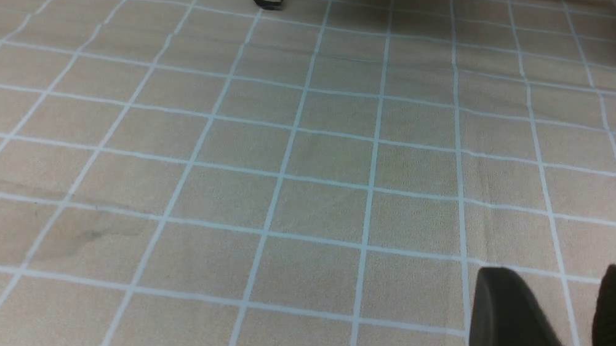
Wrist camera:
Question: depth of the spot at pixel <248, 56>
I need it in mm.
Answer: Approximately 371 mm.

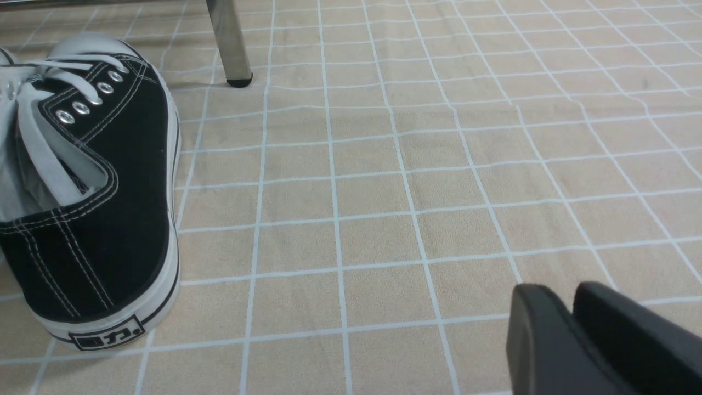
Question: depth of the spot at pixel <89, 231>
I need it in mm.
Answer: Approximately 205 mm.

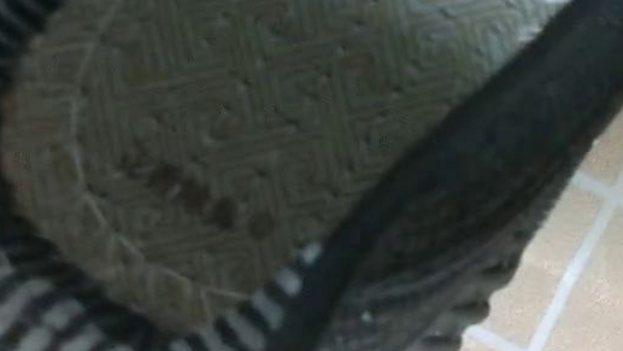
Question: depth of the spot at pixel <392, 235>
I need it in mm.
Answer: Approximately 92 mm.

